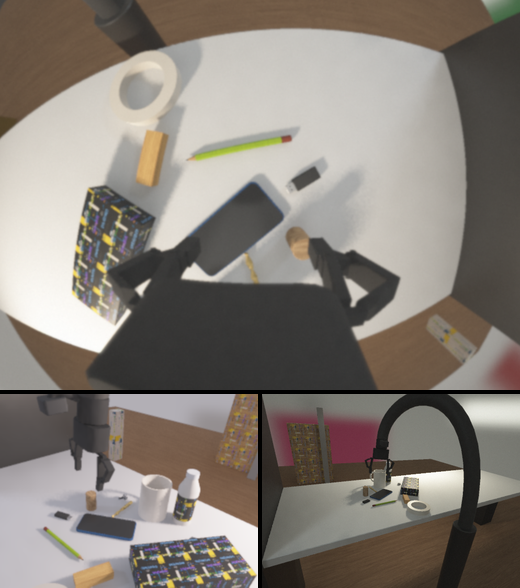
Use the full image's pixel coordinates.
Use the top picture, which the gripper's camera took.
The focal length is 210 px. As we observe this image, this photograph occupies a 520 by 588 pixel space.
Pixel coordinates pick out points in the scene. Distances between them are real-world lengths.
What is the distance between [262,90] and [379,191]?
0.235 m

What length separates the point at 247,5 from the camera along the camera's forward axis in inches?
38.68

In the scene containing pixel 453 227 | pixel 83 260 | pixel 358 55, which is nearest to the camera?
pixel 83 260

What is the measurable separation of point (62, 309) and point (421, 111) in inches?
35.12

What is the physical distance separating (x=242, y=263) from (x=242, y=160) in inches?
5.93

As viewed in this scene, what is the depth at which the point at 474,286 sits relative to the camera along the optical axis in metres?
0.276

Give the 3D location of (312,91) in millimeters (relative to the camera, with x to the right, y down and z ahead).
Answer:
(75, -150, 273)

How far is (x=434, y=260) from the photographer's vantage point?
329mm

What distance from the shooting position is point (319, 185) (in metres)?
0.292

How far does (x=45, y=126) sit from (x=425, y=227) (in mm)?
773

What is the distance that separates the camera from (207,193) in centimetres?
28.5

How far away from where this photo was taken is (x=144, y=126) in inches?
10.49

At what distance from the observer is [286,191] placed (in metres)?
0.290

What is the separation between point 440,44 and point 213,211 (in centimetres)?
234.2

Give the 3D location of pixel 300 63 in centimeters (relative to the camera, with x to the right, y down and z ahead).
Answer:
(5.9, -19.4, 26.7)

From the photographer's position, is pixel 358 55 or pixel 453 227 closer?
pixel 358 55

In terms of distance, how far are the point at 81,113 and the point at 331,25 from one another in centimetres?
147.7

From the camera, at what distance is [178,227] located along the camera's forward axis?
28.9cm

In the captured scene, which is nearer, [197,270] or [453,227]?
[197,270]

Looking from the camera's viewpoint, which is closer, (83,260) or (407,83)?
(83,260)

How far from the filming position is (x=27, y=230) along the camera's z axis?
0.889ft

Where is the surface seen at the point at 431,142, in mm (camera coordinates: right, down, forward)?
(322, -96, 294)

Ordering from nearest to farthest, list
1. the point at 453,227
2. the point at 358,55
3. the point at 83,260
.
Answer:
the point at 83,260, the point at 358,55, the point at 453,227
